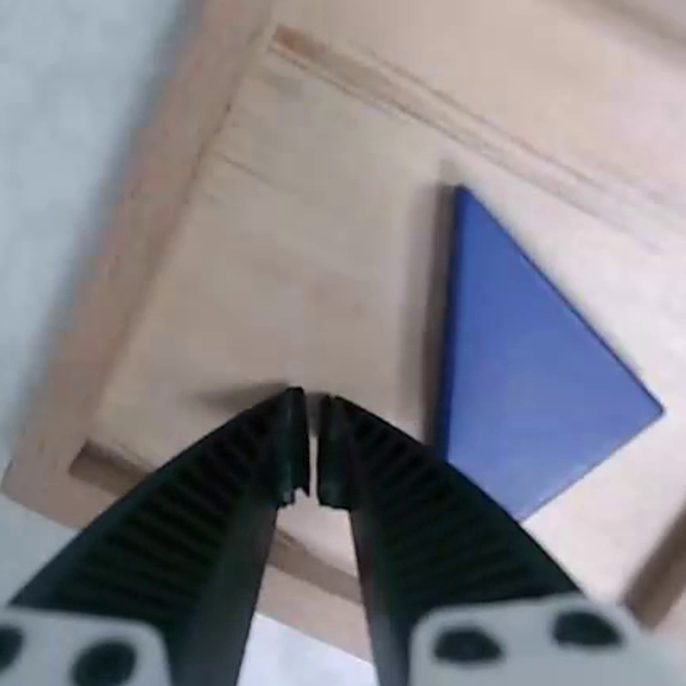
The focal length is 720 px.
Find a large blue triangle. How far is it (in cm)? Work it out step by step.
Position in the image: (540, 401)
Edge pixels: (439, 409), (564, 298)
Size in the image = sqrt((564 - 439)^2 + (409 - 298)^2) = 167 px
Real size ≈ 2.9 cm
Distance from the camera = focal length * real size / size in the image = 720 * 2.9 / 167 = 12.5 cm
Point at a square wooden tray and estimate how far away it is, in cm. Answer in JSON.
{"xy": [635, 106], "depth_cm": 11.6}
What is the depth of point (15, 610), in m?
0.077
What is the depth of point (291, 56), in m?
0.115
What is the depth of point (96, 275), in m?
0.122
